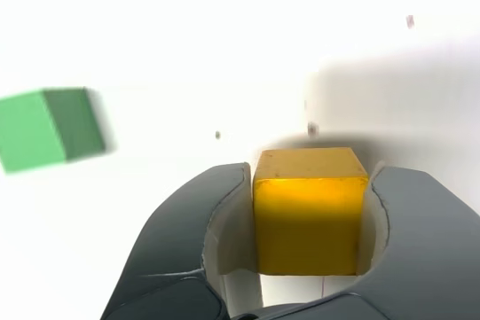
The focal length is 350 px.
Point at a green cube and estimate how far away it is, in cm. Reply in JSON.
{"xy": [42, 128], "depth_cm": 18.1}
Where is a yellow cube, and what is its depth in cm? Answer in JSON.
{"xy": [308, 190], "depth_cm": 11.3}
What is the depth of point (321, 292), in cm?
24.3
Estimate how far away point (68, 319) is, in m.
0.274
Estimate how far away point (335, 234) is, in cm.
11.7
